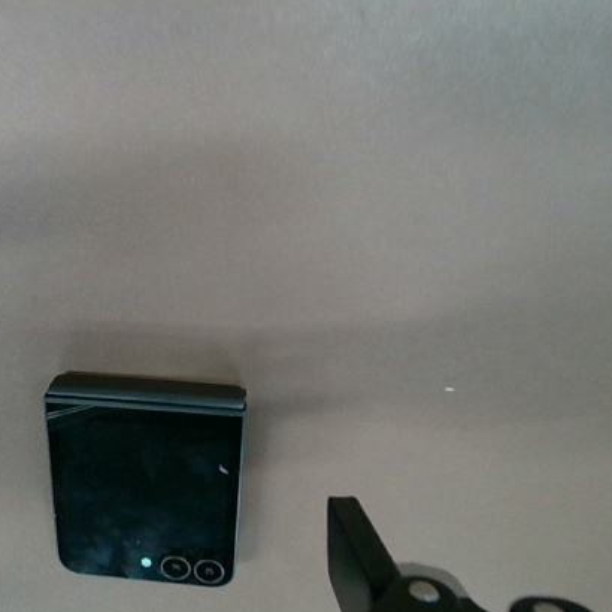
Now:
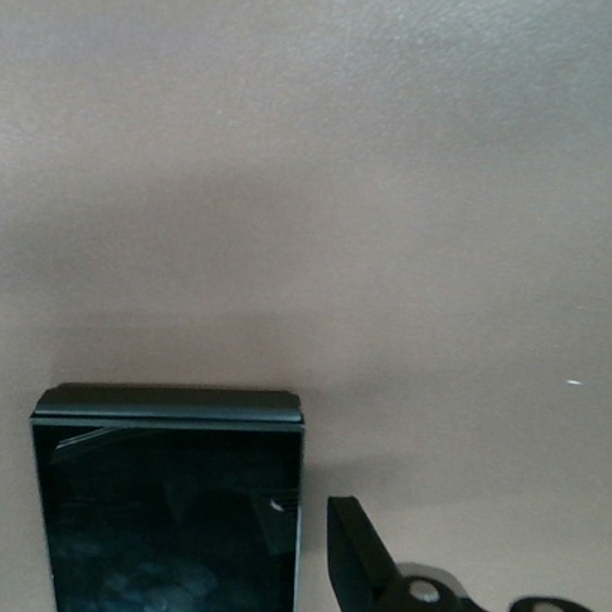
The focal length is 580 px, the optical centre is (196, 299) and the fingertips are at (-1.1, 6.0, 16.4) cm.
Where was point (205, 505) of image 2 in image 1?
[171, 467]
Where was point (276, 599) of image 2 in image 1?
[222, 539]
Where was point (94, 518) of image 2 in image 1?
[89, 473]
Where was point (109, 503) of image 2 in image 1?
[100, 462]
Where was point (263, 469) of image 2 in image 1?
[214, 443]
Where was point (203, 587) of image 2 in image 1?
[168, 528]
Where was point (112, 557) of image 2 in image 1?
[101, 502]
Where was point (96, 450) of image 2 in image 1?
[92, 422]
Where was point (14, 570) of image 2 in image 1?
[24, 511]
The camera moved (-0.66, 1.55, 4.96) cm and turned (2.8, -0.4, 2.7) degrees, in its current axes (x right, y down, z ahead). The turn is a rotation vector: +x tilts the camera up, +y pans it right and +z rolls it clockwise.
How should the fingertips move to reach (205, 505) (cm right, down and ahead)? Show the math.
Match in image 1: (171, 467)
Lens distortion: small
With the camera's turn undone = (171, 467) rotated by (-2.8, 0.4, -2.7) degrees = (183, 499)
Shift in x = 183 - 205 = -22 px
Pixels from centre = 183 - 196 = -13 px
Depth = (focal length × move right - pixels from centre × move ahead) / shift = (580 × (-0.66) - (-13) × 4.96) / (-22) = (-382.8 - (-64.48)) / (-22) = -318.32 / (-22) = 14.5 cm
Right of the camera = (x - centre x) × depth / focal length = (205 - 196) × 14.5 / 580 = 0.2 cm
Down from the camera = (y - centre y) × depth / focal length = (505 - 299) × 14.5 / 580 = 5.2 cm
From the fingertips = (right, down, depth) - fingertips = (0.2, 5.2, 14.5) - (-1.1, 6.0, 16.4) = (1.3, -0.8, -1.9) cm
Between the fingers? yes
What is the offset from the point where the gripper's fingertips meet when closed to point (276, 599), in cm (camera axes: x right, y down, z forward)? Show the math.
Match in image 1: (222, 539)
Lens distortion: small
With the camera's turn undone = (222, 539) rotated by (-2.8, 0.4, -2.7) degrees = (239, 571)
Shift in x = 239 - 276 = -37 px
Pixels from centre = 239 - 196 = 43 px
Depth = (focal length × move right - pixels from centre × move ahead) / shift = (580 × (-0.66) - 43 × 4.96) / (-37) = (-382.8 - 213.28) / (-37) = -596.08 / (-37) = 16.1 cm
Right of the camera = (x - centre x) × depth / focal length = (276 - 196) × 16.1 / 580 = 2.2 cm
Down from the camera = (y - centre y) × depth / focal length = (599 - 299) × 16.1 / 580 = 8.3 cm
From the fingertips = (right, down, depth) - fingertips = (2.2, 8.3, 16.1) - (-1.1, 6.0, 16.4) = (3.3, 2.3, -0.3) cm
Between the fingers? no
